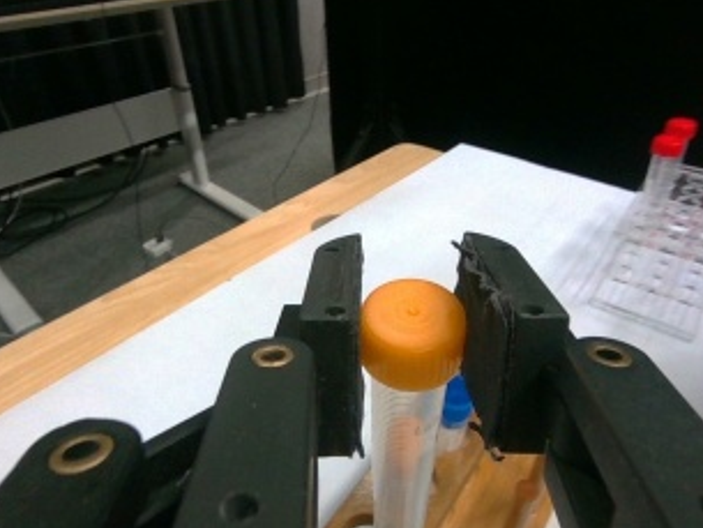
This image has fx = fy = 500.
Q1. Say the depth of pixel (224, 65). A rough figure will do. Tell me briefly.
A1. Maybe 2.3 meters.

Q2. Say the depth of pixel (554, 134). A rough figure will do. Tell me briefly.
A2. Maybe 1.1 meters.

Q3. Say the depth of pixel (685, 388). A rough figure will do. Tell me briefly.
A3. Maybe 0.3 meters.

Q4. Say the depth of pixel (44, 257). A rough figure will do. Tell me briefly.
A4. Maybe 1.6 meters.

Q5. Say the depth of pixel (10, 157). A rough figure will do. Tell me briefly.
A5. Maybe 1.5 meters.

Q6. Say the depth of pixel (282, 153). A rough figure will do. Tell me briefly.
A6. Maybe 2.2 meters.

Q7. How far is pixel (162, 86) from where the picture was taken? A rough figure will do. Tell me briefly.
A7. Looks like 2.2 meters.

